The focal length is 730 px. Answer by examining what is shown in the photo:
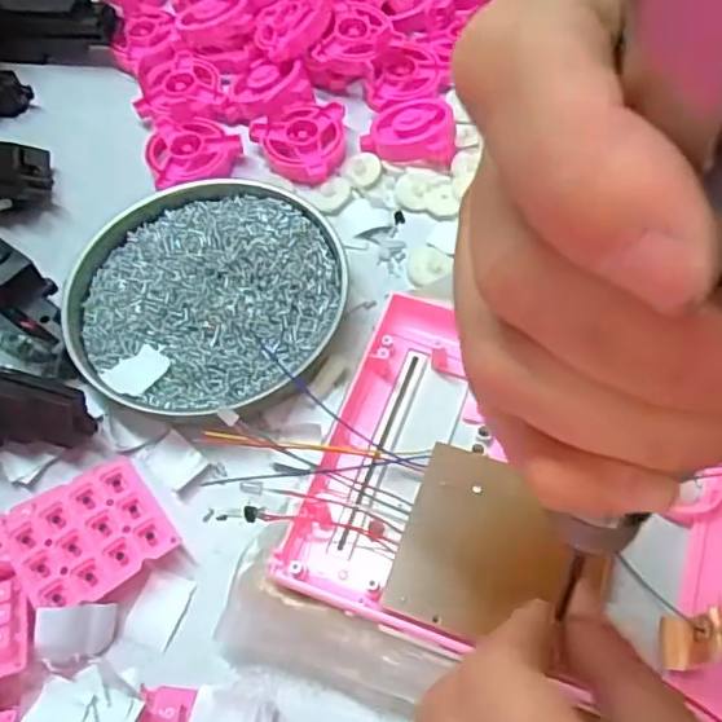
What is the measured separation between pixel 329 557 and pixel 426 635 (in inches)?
1.86

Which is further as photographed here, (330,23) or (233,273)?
(330,23)

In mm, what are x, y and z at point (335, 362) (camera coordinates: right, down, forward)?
(-12, 1, 351)

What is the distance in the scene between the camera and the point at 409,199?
15.73 inches

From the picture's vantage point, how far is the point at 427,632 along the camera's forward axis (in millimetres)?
251

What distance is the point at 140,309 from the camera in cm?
36.3

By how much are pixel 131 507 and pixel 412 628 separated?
13.2 centimetres

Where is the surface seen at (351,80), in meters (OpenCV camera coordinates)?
(-0.006, -0.170, 0.442)

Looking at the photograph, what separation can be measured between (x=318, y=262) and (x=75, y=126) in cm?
19.7

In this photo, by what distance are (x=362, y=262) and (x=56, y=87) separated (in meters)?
0.247

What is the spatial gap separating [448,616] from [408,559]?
24mm

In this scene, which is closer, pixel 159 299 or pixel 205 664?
pixel 205 664

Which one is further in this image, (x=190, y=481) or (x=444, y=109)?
(x=444, y=109)

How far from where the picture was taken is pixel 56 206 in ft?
1.363

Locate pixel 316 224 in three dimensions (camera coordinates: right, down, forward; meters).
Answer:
(-0.023, -0.070, 0.372)

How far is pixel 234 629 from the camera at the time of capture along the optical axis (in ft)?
0.903

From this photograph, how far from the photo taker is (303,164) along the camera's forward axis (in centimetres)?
40.7

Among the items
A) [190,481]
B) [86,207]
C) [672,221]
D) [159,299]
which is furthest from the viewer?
[86,207]

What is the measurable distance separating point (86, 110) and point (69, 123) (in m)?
0.017

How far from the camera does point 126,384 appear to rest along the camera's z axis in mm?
339

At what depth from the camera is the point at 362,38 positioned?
431 mm

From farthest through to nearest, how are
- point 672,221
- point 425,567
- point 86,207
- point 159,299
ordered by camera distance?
point 86,207 → point 159,299 → point 425,567 → point 672,221

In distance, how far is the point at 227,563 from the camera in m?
0.311
